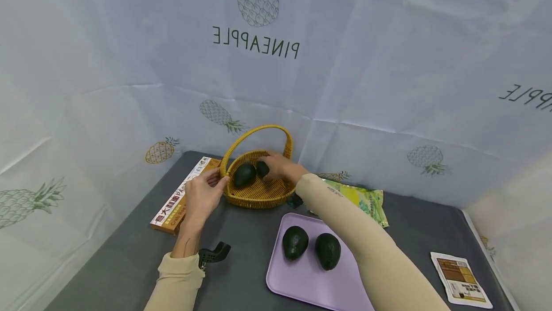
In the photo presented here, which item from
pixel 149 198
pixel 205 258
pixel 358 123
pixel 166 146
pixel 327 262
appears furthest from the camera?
pixel 166 146

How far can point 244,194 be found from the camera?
2.055 ft

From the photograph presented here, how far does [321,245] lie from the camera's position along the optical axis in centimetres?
49.0

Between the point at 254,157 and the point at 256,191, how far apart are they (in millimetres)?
131

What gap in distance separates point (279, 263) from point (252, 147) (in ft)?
1.295

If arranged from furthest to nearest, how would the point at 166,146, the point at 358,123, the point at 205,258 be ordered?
the point at 166,146
the point at 358,123
the point at 205,258

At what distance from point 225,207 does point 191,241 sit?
0.743 feet

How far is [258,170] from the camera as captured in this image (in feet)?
2.212

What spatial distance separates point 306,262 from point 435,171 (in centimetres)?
48.5

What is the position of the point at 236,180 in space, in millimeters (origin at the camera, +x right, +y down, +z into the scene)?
(-119, 84, 625)

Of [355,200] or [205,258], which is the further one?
[355,200]

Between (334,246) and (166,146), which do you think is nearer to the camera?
(334,246)

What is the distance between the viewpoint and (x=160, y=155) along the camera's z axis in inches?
28.79

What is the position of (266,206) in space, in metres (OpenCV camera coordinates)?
(-0.029, 0.168, 0.600)

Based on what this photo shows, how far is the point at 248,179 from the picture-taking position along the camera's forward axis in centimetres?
64.3

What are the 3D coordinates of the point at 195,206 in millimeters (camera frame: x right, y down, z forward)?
(-160, 112, 406)

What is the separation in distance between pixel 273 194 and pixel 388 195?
1.390 feet

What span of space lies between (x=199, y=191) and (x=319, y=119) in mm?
351

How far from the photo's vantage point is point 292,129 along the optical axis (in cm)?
57.2

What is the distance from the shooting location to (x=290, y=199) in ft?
1.642

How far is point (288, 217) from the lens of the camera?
58.7 centimetres

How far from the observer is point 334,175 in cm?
71.0

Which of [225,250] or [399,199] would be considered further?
[399,199]
